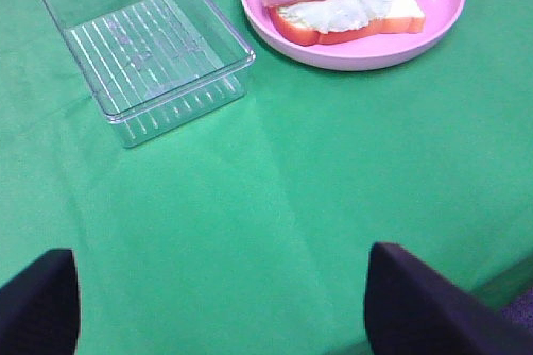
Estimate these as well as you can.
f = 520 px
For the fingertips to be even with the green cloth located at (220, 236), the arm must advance 238 mm.
